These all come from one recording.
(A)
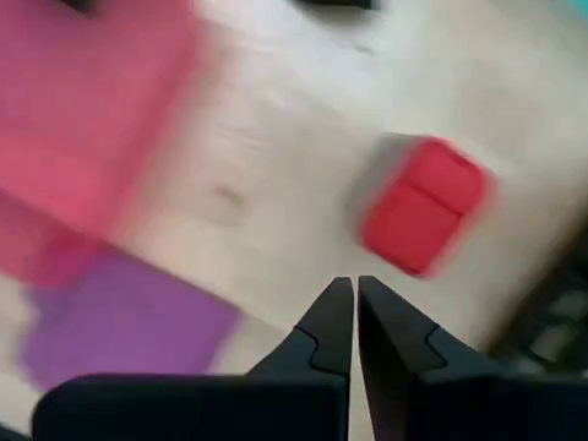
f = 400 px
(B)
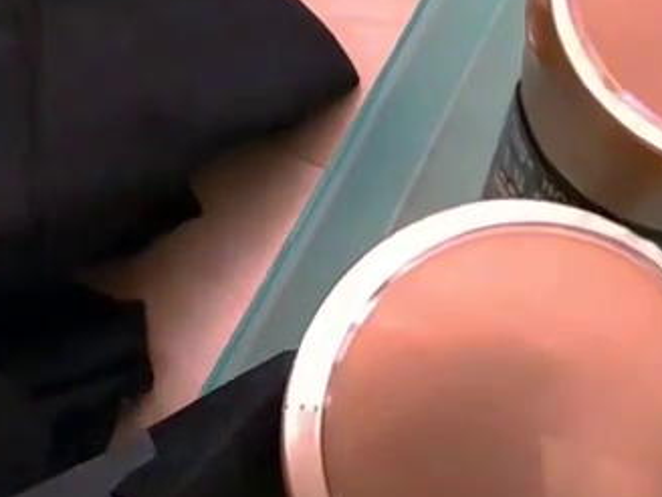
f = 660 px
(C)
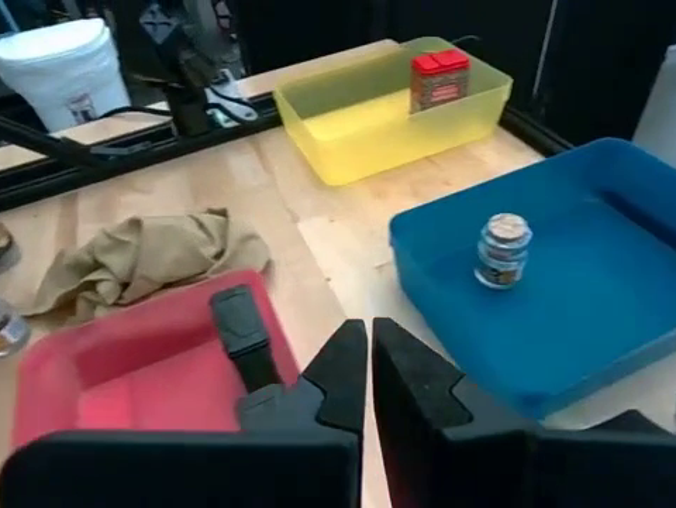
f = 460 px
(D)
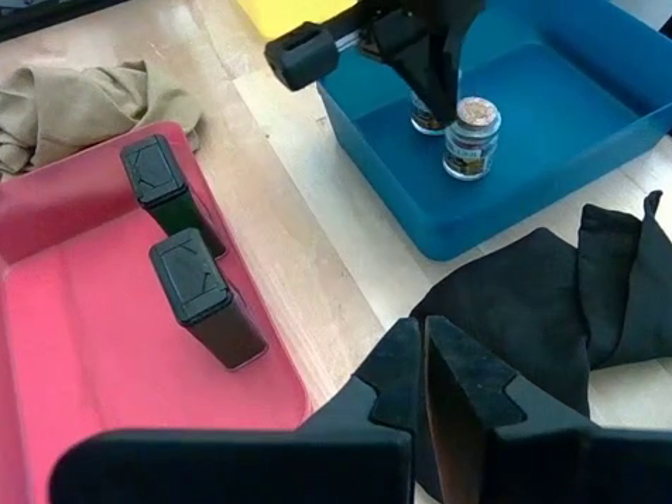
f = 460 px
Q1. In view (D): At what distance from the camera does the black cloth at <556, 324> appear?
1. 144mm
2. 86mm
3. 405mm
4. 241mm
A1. 4

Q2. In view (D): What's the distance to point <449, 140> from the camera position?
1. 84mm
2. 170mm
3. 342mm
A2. 3

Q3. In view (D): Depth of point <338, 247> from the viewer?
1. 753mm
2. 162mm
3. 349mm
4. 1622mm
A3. 3

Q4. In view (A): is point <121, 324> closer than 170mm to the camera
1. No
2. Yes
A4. 1

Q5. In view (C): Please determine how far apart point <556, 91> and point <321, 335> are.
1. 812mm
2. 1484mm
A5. 2

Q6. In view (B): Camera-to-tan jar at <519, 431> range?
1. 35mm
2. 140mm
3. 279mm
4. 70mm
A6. 4

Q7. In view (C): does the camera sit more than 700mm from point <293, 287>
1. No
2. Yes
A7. 1

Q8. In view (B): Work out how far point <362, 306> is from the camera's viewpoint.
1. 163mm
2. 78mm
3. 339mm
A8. 2

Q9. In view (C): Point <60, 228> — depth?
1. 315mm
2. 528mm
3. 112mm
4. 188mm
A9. 2

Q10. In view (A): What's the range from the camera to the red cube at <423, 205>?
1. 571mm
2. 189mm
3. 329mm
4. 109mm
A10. 2

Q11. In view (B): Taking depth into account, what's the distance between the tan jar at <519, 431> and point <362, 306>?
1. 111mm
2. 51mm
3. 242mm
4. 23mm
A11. 4

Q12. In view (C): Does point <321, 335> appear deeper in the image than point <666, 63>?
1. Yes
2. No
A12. 2

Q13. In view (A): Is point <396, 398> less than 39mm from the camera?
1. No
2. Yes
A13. 1

